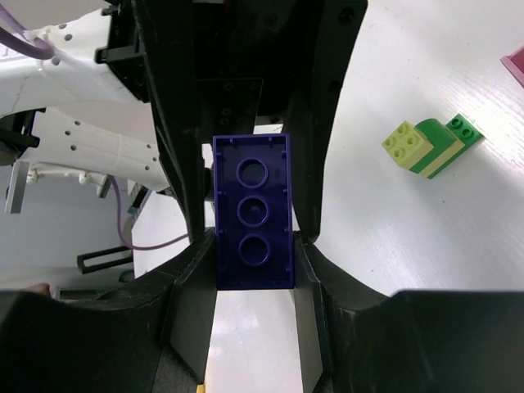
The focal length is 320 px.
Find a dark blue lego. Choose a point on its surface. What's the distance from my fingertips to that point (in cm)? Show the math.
Where the fingertips would meet: pixel (256, 235), depth ~ 14.9 cm
Dark blue lego: pixel (251, 163), depth ~ 13.4 cm
Ahead = object depth - fingertip depth = 13.4 - 14.9 = -1.5 cm
Right of the fingertips ~ -0.1 cm
Down from the fingertips ~ -3.2 cm
Straight-line distance = sqrt(ahead**2 + right**2 + down**2) = sqrt((-1.5)**2 + (-0.1)**2 + (-3.2)**2) = 3.5 cm
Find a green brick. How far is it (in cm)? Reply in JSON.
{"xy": [437, 134], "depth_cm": 29.7}
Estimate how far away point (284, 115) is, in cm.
19.5
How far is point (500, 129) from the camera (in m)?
0.29
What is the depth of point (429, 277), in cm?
32.1
